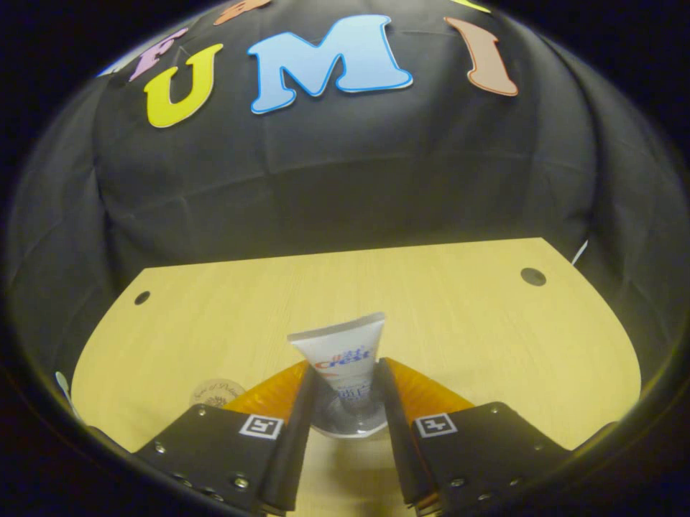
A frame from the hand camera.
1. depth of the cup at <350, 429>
About 11.1 cm
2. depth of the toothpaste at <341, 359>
About 10.6 cm
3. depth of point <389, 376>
About 11.4 cm
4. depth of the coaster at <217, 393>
About 21.2 cm
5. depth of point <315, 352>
About 10.4 cm
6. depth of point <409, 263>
About 43.7 cm
